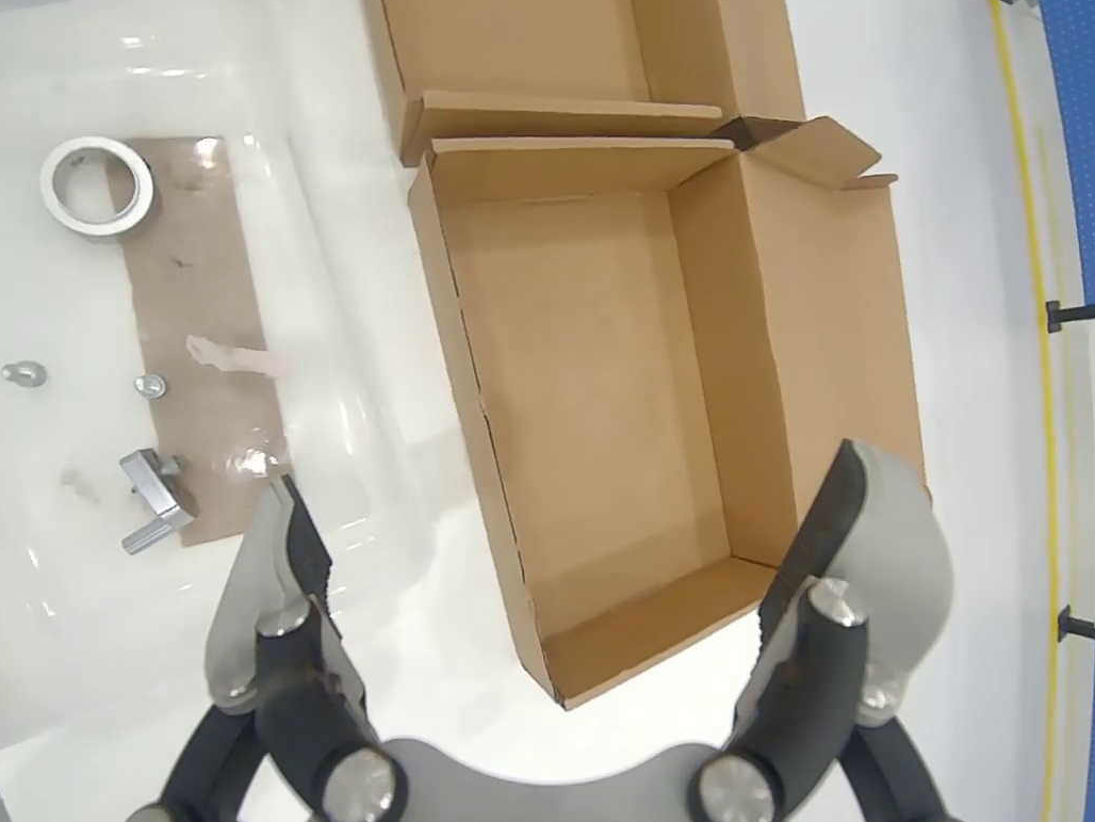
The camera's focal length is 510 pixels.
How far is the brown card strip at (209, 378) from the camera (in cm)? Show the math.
Real size ≈ 21.3 cm
Edges: (168, 139), (236, 533)
Size in pixels = √((236 - 168)² + (533 - 139)²) = 400 px
Distance = focal length · real size / size in pixels = 510 · 21.3 / 400 = 27.2 cm
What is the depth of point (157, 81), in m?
0.251
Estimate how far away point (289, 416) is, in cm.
28.7
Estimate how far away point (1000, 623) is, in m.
2.095
